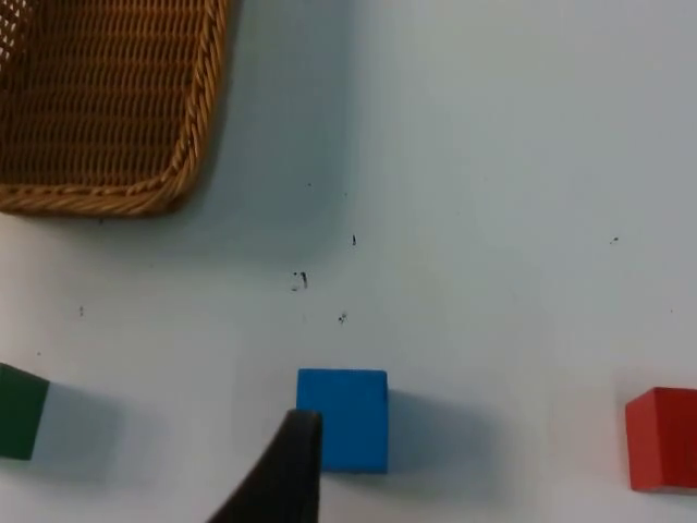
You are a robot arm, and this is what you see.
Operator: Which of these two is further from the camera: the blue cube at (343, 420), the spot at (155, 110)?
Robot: The spot at (155, 110).
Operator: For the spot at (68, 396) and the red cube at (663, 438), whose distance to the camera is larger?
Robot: Farther: the spot at (68, 396)
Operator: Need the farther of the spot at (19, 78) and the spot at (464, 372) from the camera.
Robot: The spot at (19, 78) lies farther out.
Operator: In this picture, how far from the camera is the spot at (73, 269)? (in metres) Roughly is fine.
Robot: It's about 0.45 m away.
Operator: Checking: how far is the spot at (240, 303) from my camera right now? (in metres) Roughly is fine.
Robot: Somewhere near 0.43 m.
